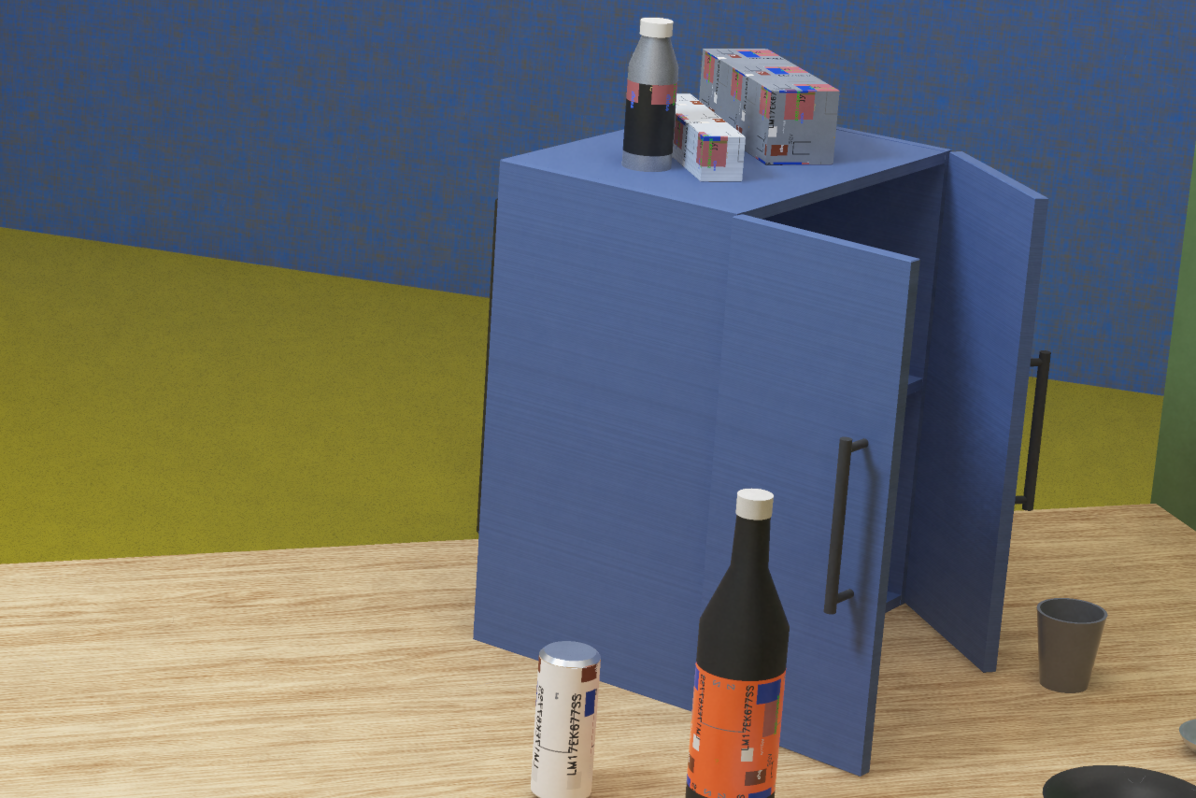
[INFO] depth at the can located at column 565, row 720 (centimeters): 261
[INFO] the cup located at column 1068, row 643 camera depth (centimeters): 293
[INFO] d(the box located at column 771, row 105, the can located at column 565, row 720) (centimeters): 64
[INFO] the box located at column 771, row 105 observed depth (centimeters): 288
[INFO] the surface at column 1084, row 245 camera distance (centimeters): 602
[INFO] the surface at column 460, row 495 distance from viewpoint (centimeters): 522
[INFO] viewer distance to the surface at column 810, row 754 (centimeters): 276
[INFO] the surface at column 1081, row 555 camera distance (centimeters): 334
